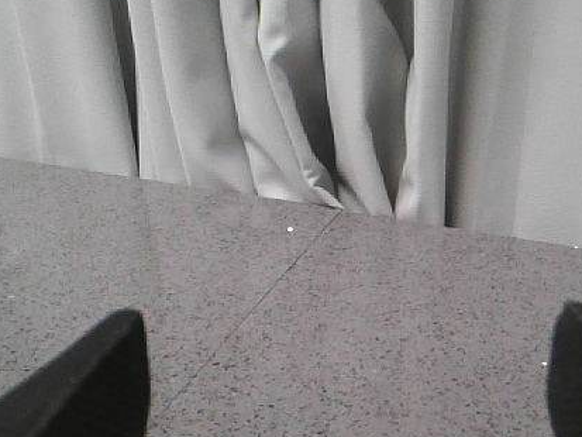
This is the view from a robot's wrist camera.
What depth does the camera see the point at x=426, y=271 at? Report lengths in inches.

It's about 19 inches away.

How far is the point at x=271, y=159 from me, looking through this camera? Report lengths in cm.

It's about 58 centimeters away.

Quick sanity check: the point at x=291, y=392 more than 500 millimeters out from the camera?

no

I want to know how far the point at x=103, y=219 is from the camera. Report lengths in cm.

Somewhere near 57 centimeters.

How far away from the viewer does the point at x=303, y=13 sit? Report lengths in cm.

Roughly 49 centimeters.

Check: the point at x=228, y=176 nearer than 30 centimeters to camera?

no

